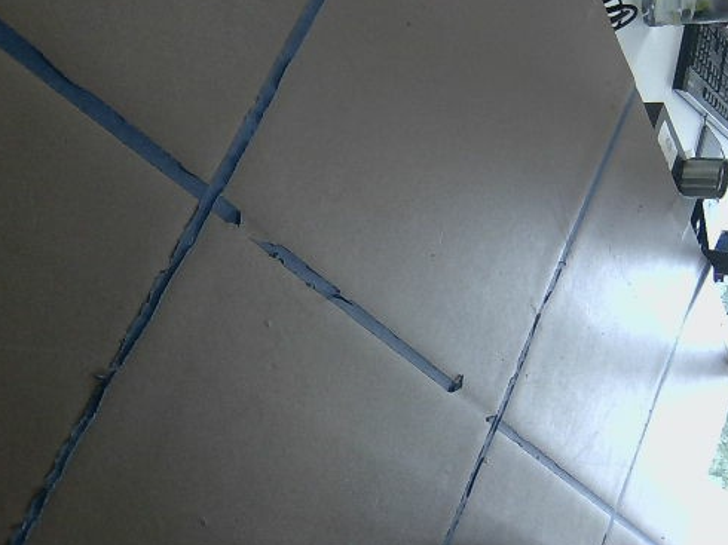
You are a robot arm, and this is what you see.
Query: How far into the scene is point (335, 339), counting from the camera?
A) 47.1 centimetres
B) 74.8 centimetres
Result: A
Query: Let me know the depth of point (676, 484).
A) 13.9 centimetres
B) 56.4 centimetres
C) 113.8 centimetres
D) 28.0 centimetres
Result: C
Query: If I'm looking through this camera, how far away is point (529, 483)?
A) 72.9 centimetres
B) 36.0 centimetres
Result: A
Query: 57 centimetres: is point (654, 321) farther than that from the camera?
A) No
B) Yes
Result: B
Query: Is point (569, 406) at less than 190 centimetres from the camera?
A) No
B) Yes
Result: B
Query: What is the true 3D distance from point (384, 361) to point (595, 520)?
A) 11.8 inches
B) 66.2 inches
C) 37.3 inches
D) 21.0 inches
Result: D
